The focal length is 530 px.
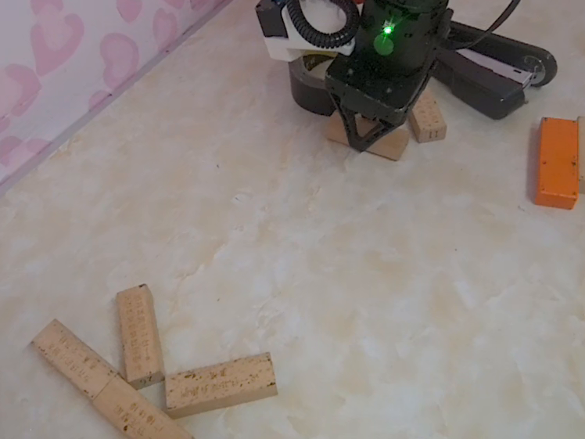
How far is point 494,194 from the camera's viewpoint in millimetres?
448

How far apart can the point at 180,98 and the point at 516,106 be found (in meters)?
0.337

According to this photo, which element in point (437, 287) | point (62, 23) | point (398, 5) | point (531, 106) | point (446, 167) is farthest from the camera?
point (62, 23)

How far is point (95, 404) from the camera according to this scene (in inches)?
13.89

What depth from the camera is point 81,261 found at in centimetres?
44.8

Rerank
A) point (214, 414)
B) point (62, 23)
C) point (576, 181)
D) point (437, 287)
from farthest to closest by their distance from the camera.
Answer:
point (62, 23) > point (576, 181) > point (437, 287) > point (214, 414)

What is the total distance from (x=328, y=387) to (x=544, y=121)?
11.57 inches

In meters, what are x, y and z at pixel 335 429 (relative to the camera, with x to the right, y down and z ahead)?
(0.027, 0.129, 0.341)

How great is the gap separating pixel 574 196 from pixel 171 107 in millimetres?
391

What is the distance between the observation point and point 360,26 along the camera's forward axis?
36.8 cm

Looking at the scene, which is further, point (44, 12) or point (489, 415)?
point (44, 12)

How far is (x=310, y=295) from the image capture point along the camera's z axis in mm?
404

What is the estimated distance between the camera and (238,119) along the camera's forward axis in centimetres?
54.1

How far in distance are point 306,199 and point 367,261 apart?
0.083 metres

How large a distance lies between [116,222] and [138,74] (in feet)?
0.776

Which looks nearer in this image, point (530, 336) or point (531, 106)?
point (530, 336)

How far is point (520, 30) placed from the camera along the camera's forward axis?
0.582m

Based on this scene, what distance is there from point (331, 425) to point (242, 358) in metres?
0.074

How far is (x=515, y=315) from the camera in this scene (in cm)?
37.8

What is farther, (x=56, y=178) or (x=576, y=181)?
(x=56, y=178)

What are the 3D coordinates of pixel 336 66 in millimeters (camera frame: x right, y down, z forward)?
(32, -106, 396)

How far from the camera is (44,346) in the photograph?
0.385m

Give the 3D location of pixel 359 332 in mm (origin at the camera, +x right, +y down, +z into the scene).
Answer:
(48, 78, 381)
